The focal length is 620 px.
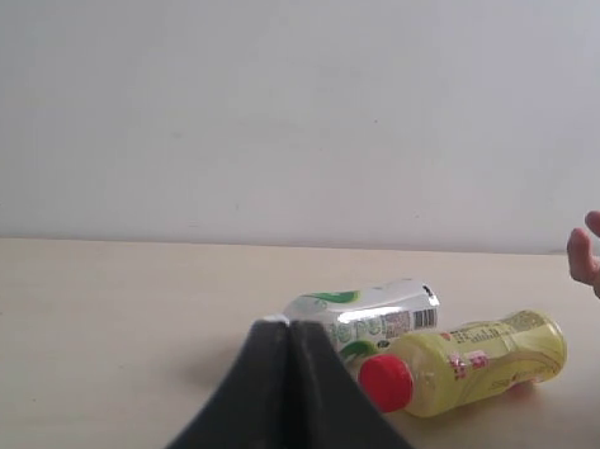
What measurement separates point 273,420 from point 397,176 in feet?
2.419

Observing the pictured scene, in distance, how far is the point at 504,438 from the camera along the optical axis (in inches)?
19.43

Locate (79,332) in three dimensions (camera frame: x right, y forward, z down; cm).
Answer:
(-18.6, 52.9, 9.1)

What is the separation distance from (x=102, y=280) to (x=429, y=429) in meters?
0.336

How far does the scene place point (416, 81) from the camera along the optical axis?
75.2cm

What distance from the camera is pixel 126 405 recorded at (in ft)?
1.497

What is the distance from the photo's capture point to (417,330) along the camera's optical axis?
1.844 feet

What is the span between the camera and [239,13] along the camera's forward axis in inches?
25.58

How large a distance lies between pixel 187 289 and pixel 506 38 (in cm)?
48.6

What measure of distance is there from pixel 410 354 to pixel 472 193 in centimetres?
42.0

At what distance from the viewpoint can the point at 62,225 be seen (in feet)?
2.264

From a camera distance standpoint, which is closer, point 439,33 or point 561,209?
point 439,33

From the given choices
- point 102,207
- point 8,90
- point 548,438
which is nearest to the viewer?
point 548,438

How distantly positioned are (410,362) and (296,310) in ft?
0.321

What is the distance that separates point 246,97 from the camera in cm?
69.3

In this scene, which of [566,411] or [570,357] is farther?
[570,357]

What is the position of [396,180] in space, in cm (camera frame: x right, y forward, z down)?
(12.4, 80.6, -5.7)

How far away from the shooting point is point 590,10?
0.781 m

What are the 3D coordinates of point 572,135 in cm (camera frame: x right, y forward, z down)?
(37.1, 86.1, -12.2)

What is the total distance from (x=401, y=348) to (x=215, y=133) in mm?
334

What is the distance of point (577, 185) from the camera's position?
35.65 inches

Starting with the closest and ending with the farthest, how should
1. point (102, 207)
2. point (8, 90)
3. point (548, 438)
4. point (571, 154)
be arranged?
point (548, 438) → point (8, 90) → point (102, 207) → point (571, 154)

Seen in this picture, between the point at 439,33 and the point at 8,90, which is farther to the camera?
the point at 439,33
